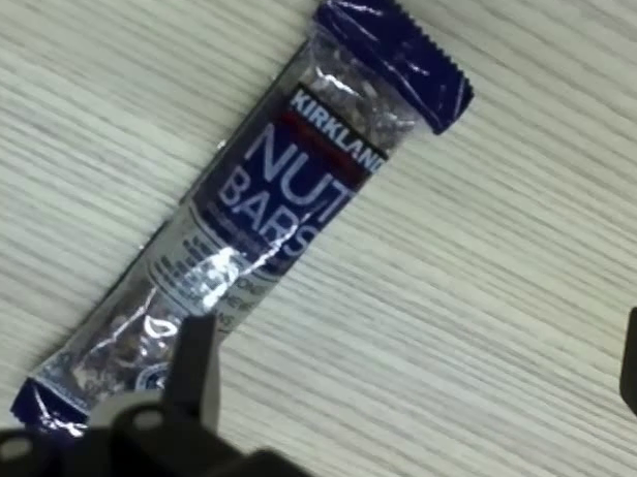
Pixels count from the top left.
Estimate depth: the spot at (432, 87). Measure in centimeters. 19.4
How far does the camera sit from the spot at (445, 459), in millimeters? 257
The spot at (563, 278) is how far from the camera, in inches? 9.3
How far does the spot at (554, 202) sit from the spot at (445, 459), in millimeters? 95
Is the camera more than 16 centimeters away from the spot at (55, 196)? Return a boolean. True
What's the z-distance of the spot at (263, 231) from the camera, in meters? 0.199
